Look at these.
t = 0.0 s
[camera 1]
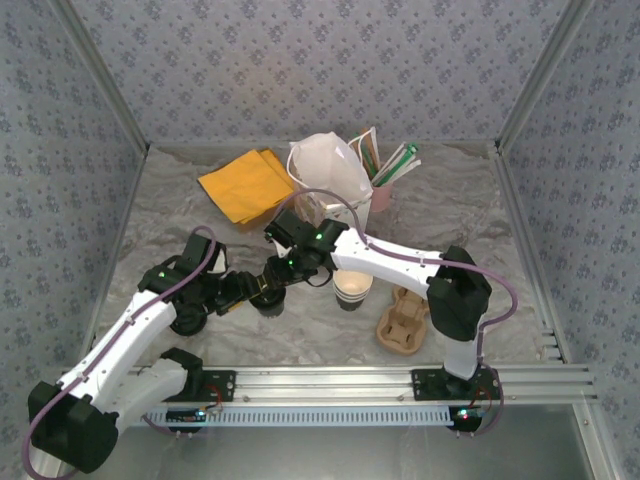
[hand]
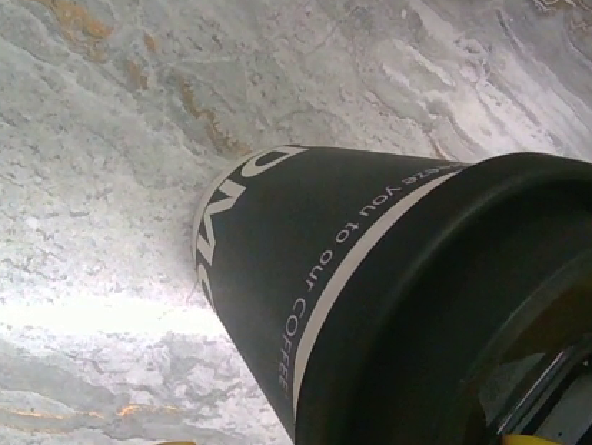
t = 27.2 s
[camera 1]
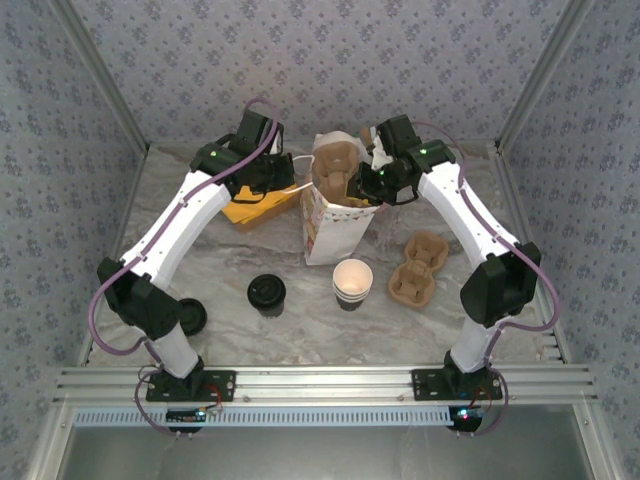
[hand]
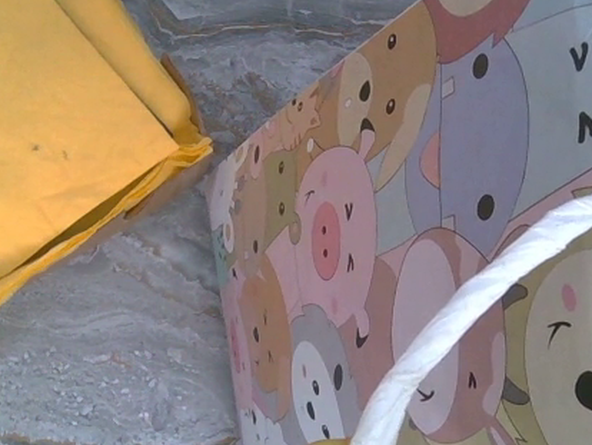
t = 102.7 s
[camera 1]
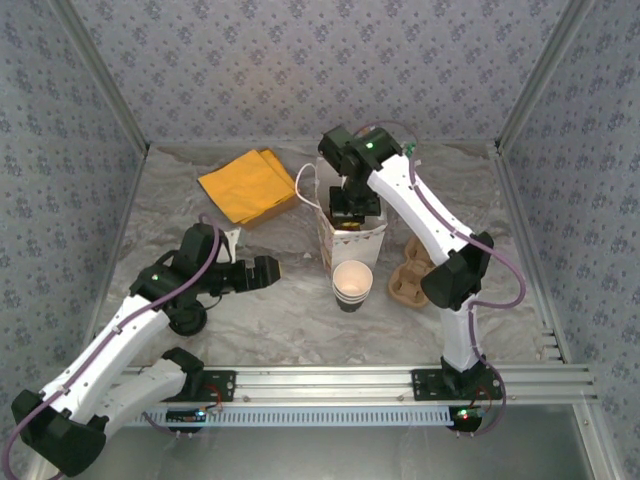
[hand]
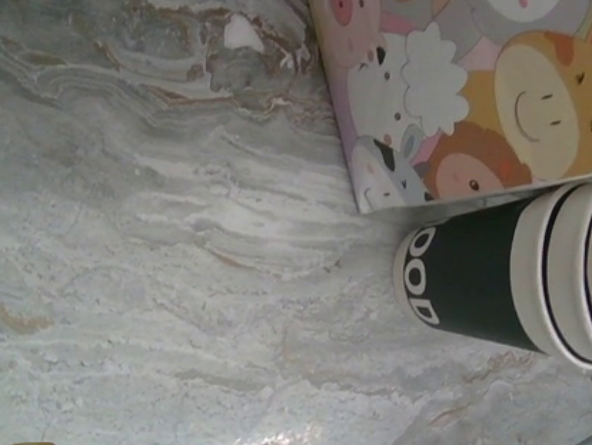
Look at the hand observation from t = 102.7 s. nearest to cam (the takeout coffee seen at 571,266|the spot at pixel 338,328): The takeout coffee seen at 571,266.
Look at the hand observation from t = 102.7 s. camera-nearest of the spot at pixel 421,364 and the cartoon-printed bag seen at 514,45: The cartoon-printed bag seen at 514,45.
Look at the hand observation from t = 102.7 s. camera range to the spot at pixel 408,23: 24.1 cm.
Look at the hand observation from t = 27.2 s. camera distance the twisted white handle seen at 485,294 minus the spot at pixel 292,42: -33.4 cm.
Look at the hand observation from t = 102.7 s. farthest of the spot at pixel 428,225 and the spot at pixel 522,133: The spot at pixel 428,225.
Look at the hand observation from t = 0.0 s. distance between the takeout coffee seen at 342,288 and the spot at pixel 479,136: 16.2 cm.
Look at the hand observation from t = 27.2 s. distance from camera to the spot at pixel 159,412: 33.3 cm.
